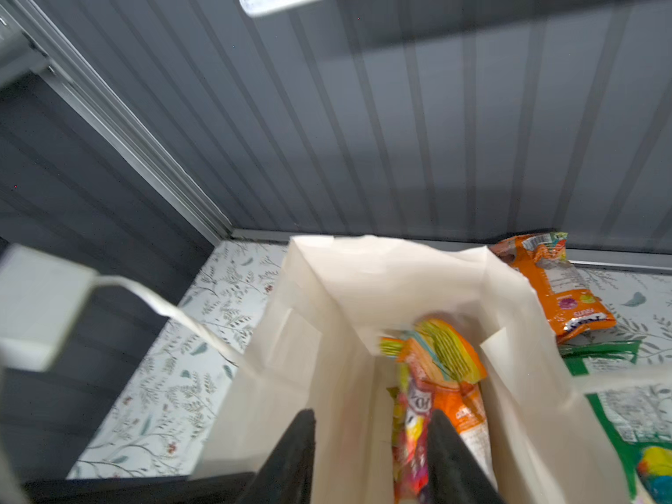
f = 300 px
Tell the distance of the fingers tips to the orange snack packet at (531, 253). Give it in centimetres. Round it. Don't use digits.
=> thirty-seven centimetres
